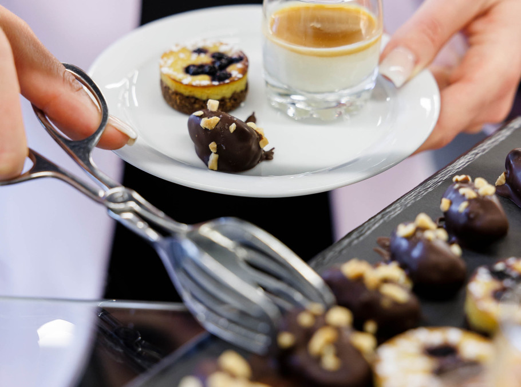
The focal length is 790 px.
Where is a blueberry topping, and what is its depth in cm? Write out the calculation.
Location: (213, 66)
Endpoints: (184, 69), (243, 58)
Size in the image = √((243 - 184)² + (69 - 58)²) = 60 px
True size ≈ 3.8 cm
Distance from the camera = focal length · true size / size in the image = 790 · 3.8 / 60 = 50.0 cm
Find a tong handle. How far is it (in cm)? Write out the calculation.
Location: (89, 142)
Endpoints: (70, 64), (102, 187)
Size in the image = √((102 - 70)² + (187 - 64)²) = 127 px
True size ≈ 6.6 cm
Distance from the camera = focal length · true size / size in the image = 790 · 6.6 / 127 = 41.1 cm
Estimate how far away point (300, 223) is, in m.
0.518
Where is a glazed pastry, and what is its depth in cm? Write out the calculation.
Location: (375, 296)
Endpoints: (330, 269), (417, 324)
Size in the image = √((417 - 330)² + (324 - 269)²) = 103 px
True size ≈ 4.3 cm
Distance from the camera = focal length · true size / size in the image = 790 · 4.3 / 103 = 33.0 cm
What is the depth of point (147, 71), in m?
0.535
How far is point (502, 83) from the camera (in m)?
0.580
